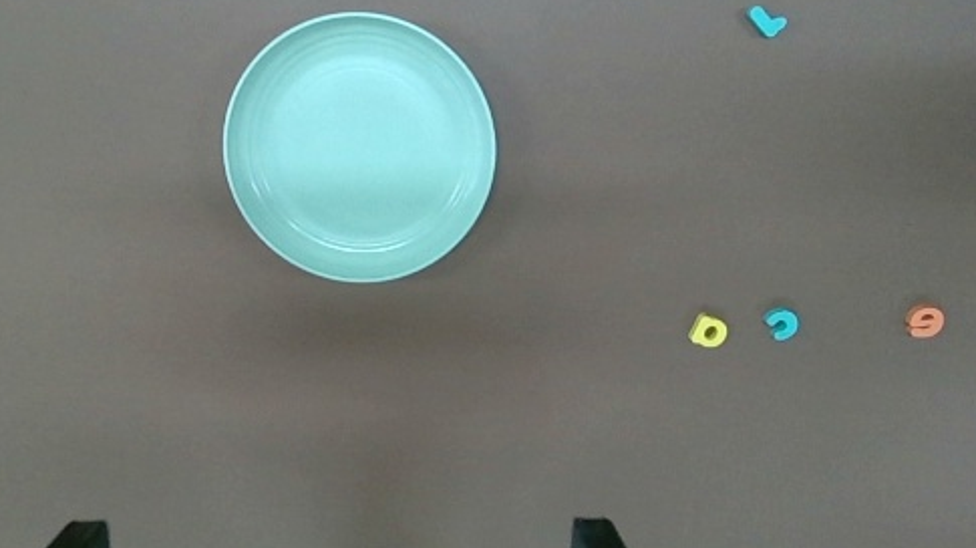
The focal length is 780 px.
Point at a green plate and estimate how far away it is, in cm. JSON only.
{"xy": [361, 152], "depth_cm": 58.7}
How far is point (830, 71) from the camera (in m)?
0.561
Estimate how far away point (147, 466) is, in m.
0.678
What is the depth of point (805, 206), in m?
0.590
